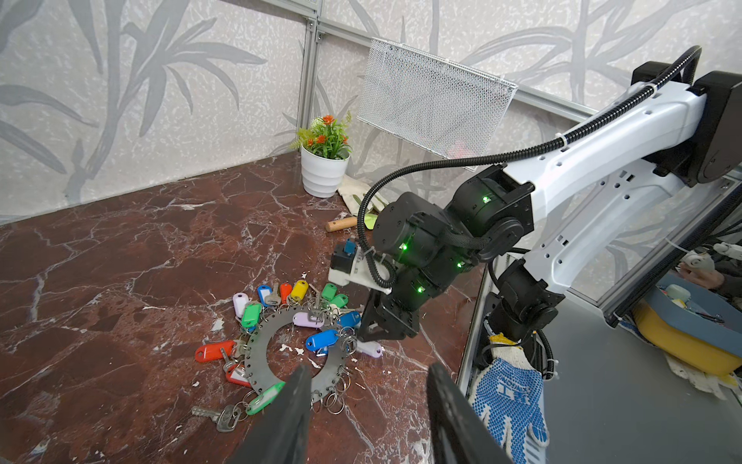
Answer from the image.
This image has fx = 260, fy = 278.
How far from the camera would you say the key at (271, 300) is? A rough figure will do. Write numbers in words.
forty-three centimetres

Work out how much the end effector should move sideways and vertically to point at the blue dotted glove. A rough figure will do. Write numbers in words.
twenty-two centimetres right; thirty centimetres down

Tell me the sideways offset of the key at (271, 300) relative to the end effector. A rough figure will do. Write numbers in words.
sixteen centimetres left

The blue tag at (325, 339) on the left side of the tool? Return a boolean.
true

